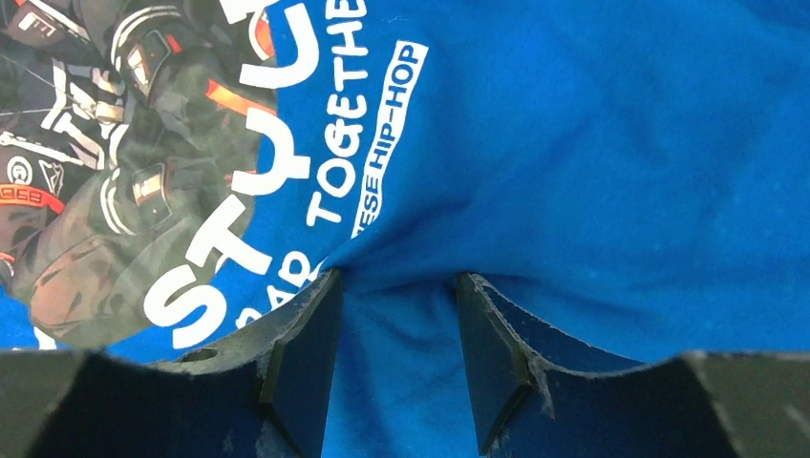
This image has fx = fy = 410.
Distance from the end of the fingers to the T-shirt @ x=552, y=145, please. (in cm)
~7 cm
